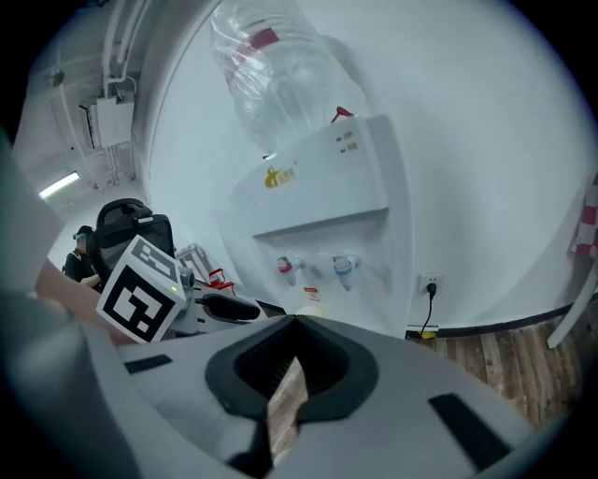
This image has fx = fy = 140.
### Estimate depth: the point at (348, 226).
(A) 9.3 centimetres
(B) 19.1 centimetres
B

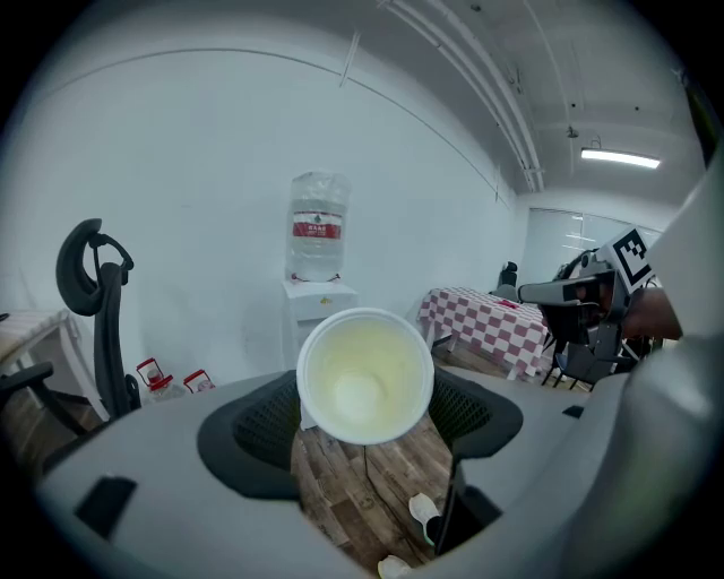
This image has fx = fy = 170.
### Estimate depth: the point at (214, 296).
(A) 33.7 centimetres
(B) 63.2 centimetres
B

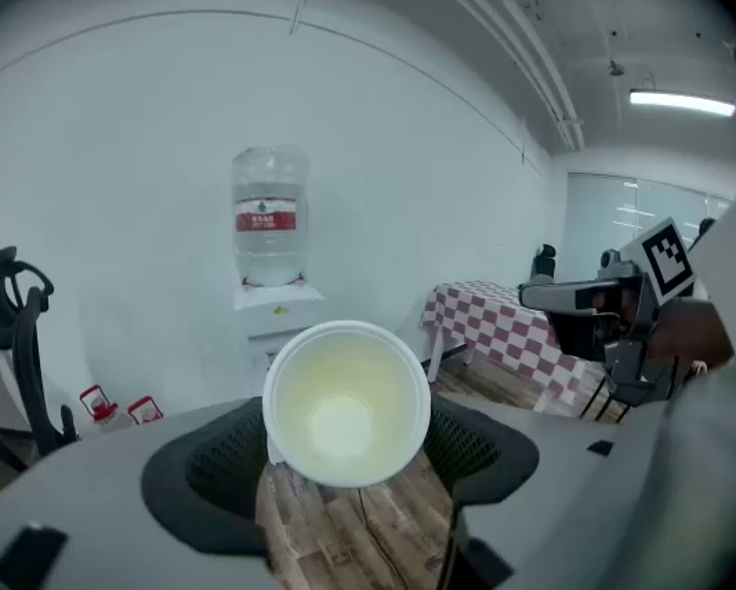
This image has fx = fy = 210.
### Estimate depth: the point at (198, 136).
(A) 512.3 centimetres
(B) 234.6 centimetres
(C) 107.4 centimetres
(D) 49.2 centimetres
D

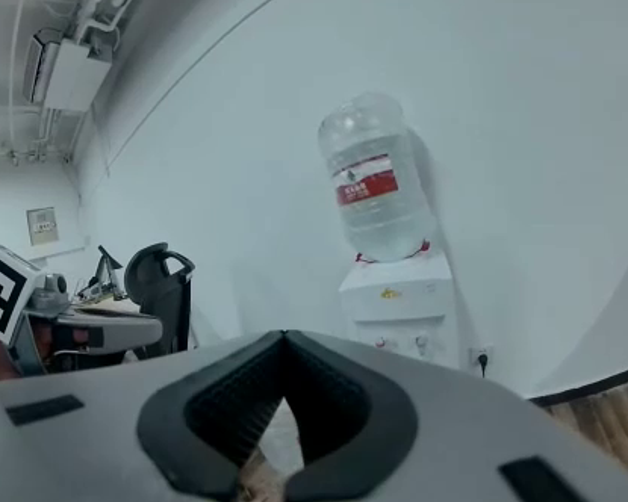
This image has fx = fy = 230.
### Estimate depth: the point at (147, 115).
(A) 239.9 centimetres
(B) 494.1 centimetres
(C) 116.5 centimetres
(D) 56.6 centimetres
C

